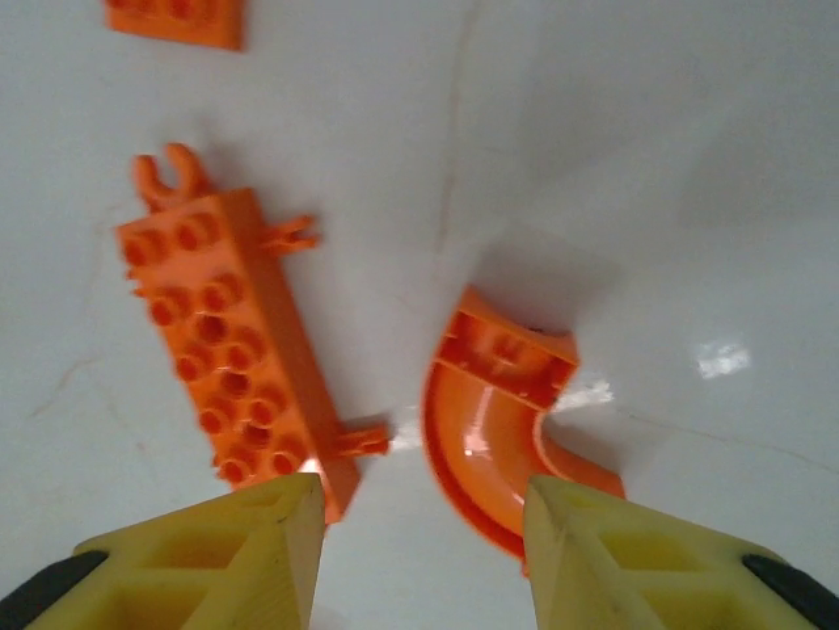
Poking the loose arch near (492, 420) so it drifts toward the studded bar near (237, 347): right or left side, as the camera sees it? right
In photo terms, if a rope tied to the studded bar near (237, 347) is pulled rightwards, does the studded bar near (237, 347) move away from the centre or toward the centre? toward the centre
